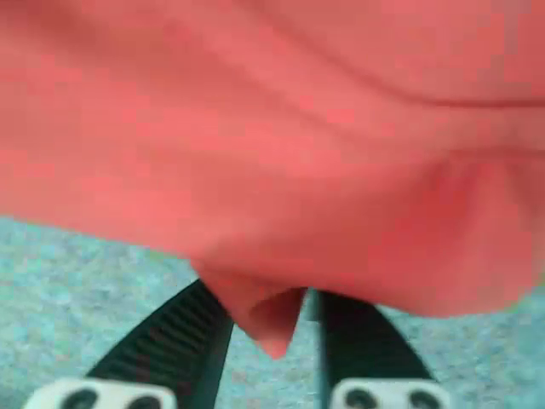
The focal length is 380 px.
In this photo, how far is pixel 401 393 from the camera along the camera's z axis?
78 mm

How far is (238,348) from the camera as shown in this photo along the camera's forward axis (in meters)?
0.153

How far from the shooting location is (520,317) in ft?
0.393

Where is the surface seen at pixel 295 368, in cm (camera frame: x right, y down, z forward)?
(0.6, 6.7, 15.7)

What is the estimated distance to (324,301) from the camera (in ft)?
0.365

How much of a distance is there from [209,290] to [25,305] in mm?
90

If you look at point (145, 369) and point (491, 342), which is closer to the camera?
point (145, 369)

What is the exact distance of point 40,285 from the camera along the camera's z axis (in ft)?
0.467

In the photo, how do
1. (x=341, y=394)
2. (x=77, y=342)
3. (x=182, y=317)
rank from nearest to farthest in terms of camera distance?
1. (x=341, y=394)
2. (x=182, y=317)
3. (x=77, y=342)

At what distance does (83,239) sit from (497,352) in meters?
0.142

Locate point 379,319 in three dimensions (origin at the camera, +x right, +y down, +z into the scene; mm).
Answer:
(26, 31, 103)

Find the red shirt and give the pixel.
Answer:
[272, 129]

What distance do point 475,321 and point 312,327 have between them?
52 millimetres

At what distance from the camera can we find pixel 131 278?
0.437 ft

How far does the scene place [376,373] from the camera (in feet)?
0.273

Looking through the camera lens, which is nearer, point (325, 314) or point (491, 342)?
point (325, 314)

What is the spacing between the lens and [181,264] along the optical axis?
0.388ft

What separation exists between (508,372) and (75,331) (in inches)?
6.69
